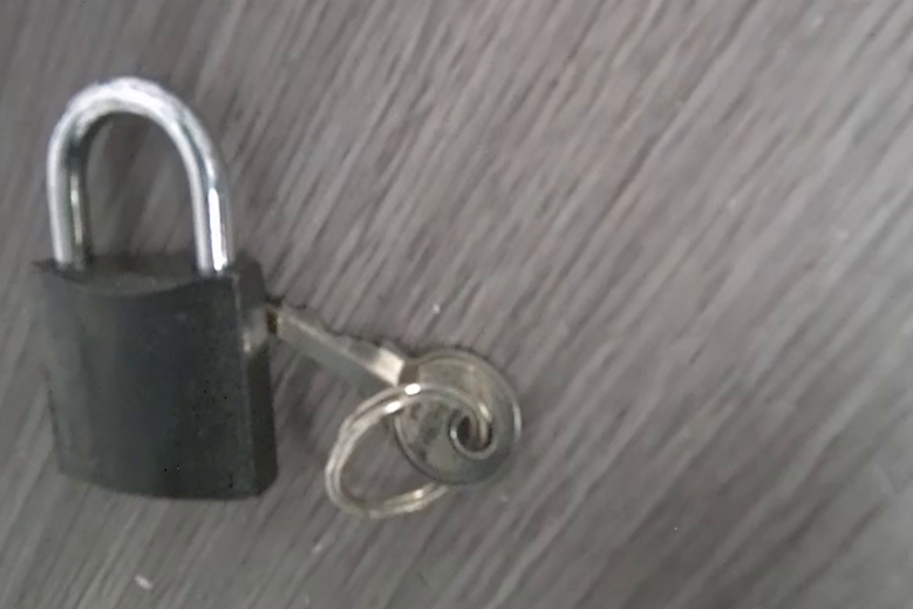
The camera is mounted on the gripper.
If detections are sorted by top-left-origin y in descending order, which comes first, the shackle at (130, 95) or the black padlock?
the black padlock
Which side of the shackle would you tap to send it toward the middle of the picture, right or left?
left
